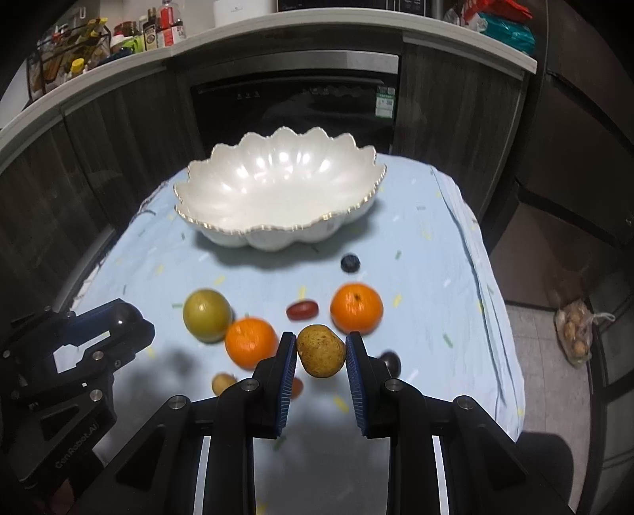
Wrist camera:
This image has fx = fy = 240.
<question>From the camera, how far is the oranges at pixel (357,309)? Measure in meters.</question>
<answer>0.198 m</answer>
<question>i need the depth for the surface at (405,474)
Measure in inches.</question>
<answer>1.6 in</answer>
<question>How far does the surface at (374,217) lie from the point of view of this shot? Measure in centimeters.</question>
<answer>32.0 cm</answer>
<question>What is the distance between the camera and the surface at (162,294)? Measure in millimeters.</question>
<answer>246 mm</answer>
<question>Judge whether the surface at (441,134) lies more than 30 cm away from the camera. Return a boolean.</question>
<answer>true</answer>
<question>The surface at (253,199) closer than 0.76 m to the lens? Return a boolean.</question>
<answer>true</answer>
